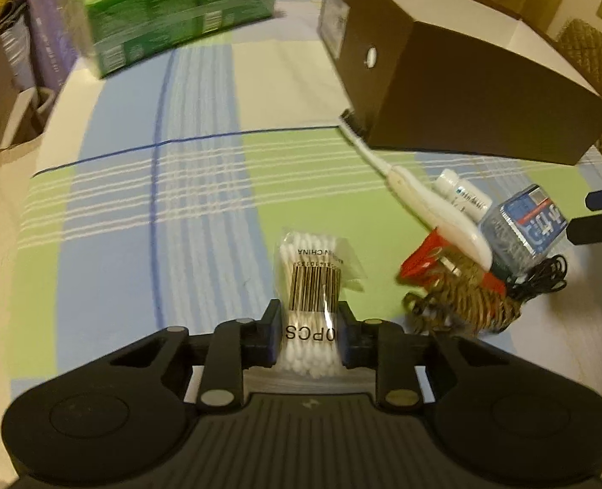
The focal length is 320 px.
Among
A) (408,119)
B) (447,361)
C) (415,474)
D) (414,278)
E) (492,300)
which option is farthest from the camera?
(408,119)

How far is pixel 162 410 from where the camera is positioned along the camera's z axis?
54 mm

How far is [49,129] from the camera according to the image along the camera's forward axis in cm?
22.4

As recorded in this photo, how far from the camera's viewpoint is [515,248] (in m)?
0.20

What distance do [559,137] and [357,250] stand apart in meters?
0.29

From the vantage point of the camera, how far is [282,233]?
20.4 cm

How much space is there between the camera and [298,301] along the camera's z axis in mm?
142

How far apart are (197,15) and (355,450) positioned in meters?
0.41

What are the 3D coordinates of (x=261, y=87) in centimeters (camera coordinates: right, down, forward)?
(-4.0, -15.1, 27.8)

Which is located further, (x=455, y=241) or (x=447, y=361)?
(x=455, y=241)

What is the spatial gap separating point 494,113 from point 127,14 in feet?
1.22

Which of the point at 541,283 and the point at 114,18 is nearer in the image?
the point at 541,283

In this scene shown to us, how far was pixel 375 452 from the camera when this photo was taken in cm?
4.6

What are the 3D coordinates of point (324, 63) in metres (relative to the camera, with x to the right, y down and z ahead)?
(0.025, -0.205, 0.316)

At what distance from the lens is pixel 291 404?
2.39 inches

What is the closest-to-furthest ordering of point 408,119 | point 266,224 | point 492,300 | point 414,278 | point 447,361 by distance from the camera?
point 447,361 → point 492,300 → point 414,278 → point 266,224 → point 408,119

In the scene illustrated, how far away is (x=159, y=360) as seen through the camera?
7.5 centimetres

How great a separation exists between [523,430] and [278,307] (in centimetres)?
10.7

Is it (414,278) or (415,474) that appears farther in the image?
(414,278)

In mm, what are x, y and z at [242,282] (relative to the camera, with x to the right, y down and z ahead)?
(-35, 22, 183)

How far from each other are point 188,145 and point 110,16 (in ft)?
0.59

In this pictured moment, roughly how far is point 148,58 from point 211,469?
1.273ft

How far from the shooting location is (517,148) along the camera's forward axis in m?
0.27
